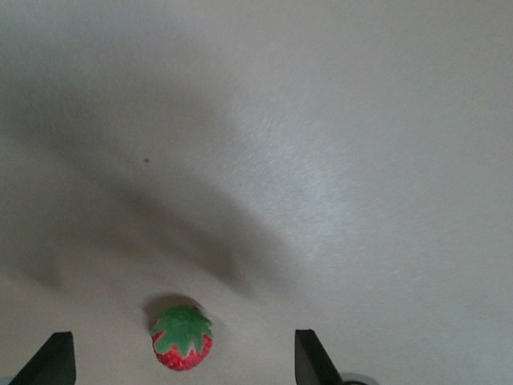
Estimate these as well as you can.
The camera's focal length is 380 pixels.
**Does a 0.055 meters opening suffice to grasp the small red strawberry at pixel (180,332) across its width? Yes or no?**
yes

